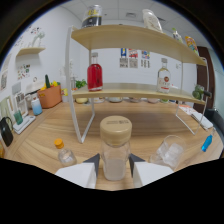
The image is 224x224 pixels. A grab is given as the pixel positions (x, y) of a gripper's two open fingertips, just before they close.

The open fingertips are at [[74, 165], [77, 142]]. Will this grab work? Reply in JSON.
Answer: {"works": false, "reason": "misses"}

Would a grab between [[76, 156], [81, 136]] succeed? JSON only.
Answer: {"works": false, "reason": "misses"}

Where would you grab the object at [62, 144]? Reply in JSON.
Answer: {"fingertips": [[55, 156], [71, 147]]}

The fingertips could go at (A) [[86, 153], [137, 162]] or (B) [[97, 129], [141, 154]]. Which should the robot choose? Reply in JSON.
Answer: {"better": "B", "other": "slips"}

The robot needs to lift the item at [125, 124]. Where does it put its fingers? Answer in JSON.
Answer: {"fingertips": [[93, 141], [137, 141]]}

